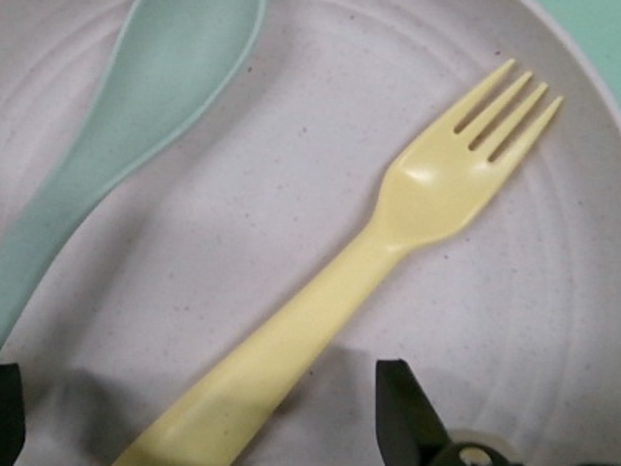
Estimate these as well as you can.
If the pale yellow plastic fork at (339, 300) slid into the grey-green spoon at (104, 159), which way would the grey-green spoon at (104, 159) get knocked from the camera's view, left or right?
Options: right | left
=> left
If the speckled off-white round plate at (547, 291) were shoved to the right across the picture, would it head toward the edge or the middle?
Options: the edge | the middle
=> the edge
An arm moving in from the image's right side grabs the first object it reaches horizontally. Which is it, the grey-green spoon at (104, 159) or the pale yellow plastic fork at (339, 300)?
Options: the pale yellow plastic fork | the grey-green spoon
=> the pale yellow plastic fork
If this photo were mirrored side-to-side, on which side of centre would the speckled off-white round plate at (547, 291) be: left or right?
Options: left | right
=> left
